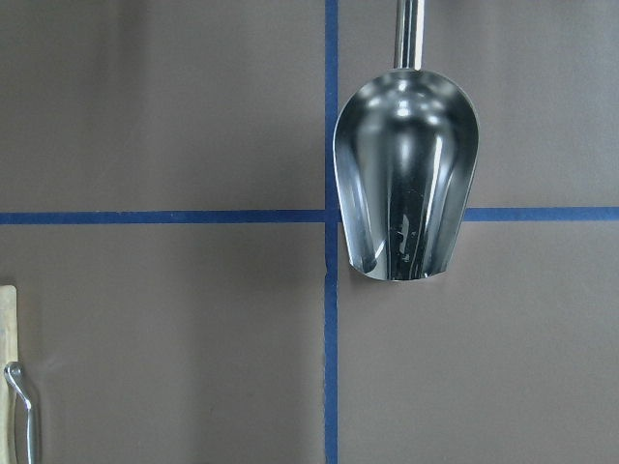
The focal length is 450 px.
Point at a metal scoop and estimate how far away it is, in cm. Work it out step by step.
Location: (407, 134)
Edge pixels: (334, 140), (477, 140)
Size in pixels = 477 - 334 = 143 px
Actual size ≈ 9.5 cm
Distance from the camera = focal length · actual size / size in pixels = 450 · 9.5 / 143 = 29.9 cm
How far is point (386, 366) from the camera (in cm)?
34.0
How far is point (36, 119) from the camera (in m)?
0.370
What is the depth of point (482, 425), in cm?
33.3
